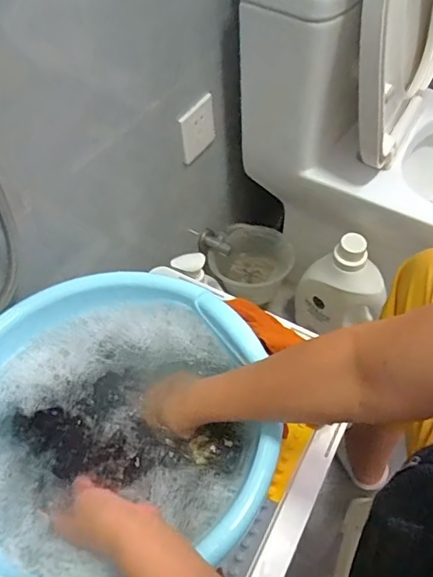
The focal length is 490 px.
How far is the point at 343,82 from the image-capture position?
2.517 feet

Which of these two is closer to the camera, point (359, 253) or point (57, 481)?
point (57, 481)

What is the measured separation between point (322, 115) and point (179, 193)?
0.325 metres

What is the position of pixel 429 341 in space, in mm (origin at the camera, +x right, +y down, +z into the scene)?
(139, 35, 307)

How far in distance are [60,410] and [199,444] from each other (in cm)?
15.7

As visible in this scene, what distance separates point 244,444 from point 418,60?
79.9cm

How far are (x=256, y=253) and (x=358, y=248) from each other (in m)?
0.288

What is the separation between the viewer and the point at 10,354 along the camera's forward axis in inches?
23.47

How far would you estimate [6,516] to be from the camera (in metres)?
0.499

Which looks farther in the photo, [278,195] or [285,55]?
[278,195]

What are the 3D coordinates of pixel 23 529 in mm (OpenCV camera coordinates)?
(-181, 230, 492)

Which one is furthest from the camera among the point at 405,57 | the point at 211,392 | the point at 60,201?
the point at 405,57

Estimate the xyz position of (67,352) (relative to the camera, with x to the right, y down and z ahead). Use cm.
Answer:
(-17.1, 7.5, 59.6)

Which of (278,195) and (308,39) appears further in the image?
(278,195)

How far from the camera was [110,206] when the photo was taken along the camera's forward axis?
33.81 inches

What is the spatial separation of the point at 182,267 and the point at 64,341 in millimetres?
303

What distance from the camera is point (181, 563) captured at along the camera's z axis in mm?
397

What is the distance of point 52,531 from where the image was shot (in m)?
0.490

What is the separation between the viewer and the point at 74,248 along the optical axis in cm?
80.4

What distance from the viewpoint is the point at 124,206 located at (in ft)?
2.904

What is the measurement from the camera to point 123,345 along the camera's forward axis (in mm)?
599

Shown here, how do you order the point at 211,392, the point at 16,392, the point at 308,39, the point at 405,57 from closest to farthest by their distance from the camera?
the point at 211,392 < the point at 16,392 < the point at 308,39 < the point at 405,57

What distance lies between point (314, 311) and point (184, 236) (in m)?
0.317
